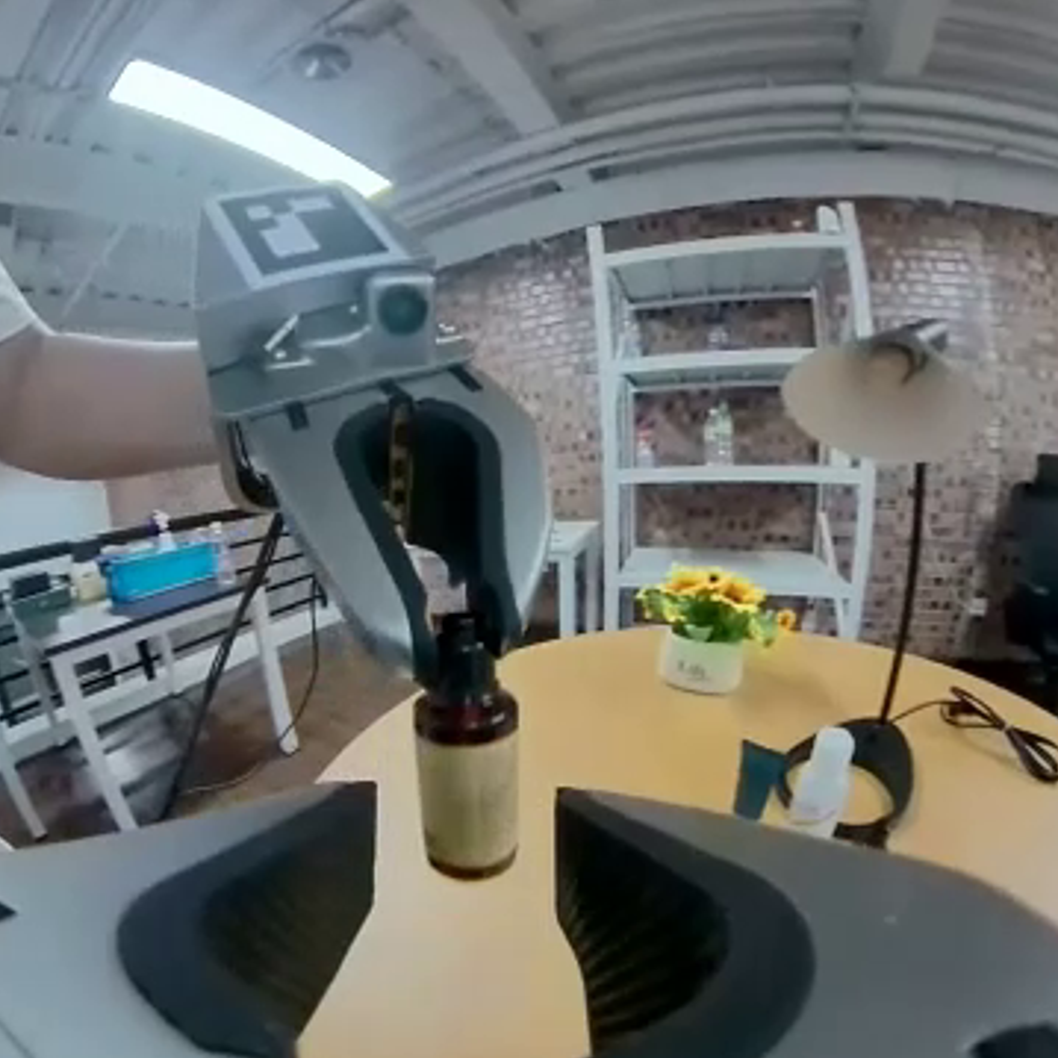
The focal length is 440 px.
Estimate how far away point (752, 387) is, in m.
1.869
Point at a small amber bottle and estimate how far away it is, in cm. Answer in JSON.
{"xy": [467, 711], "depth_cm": 10.3}
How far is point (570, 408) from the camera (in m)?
2.371
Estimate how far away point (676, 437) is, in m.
2.107
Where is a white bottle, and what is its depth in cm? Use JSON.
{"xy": [820, 797], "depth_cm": 25.3}
